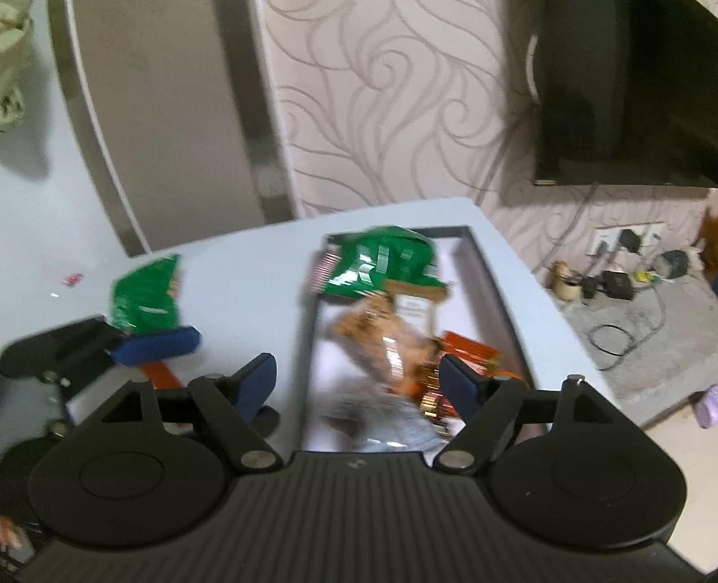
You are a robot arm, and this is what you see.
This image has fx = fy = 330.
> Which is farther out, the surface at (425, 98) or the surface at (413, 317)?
the surface at (425, 98)
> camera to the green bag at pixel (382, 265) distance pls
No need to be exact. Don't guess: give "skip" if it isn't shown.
32 cm
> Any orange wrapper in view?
yep
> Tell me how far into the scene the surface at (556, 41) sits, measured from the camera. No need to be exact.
37 cm
